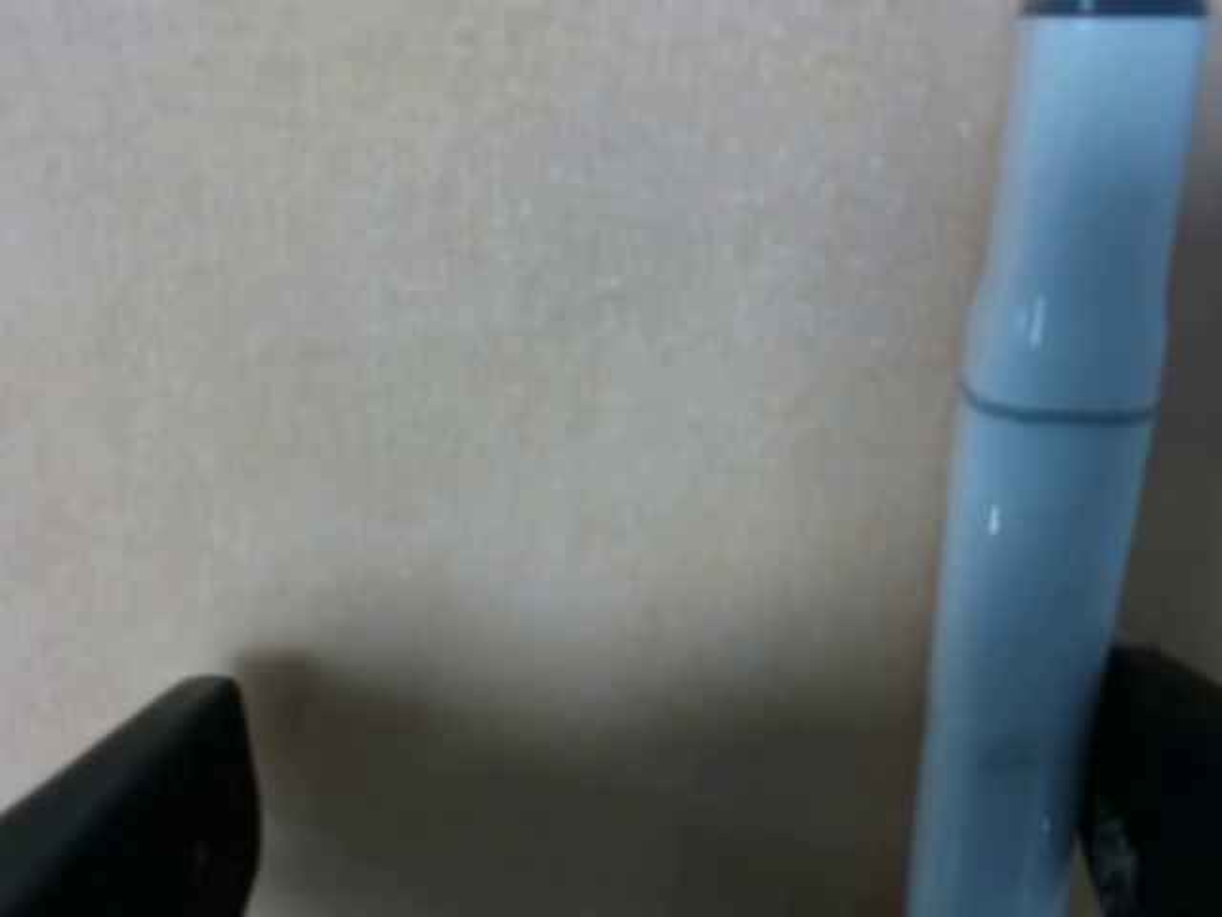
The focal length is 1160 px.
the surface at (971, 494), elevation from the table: 1.6 centimetres.
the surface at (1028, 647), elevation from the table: 2.1 centimetres.
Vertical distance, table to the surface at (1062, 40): 1.6 centimetres.
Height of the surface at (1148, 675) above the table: 2.5 centimetres.
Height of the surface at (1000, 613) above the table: 1.9 centimetres.
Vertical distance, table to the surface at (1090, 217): 1.8 centimetres.
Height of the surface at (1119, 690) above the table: 2.3 centimetres.
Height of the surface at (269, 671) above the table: 0.0 centimetres.
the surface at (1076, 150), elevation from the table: 1.8 centimetres.
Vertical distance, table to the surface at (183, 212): 0.0 centimetres.
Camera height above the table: 11.7 centimetres.
